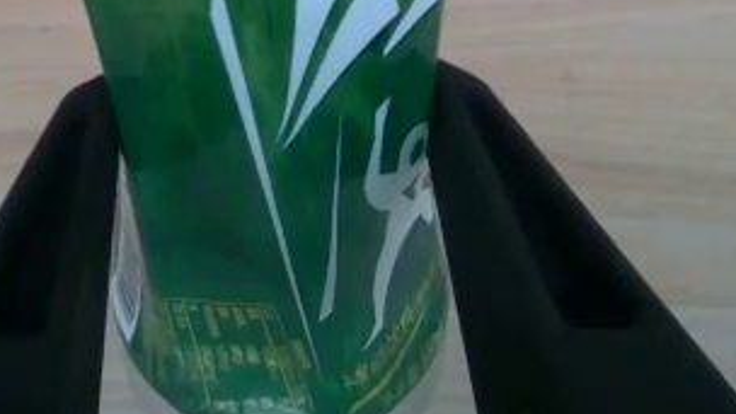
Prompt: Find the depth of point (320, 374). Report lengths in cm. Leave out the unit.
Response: 14.0

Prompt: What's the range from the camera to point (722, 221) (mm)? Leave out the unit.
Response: 224

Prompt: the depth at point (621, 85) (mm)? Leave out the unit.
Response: 266

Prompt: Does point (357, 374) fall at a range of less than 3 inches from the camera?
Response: No.

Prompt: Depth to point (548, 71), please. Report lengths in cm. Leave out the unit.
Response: 27.3

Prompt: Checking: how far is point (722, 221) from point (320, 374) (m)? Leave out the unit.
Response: 0.132

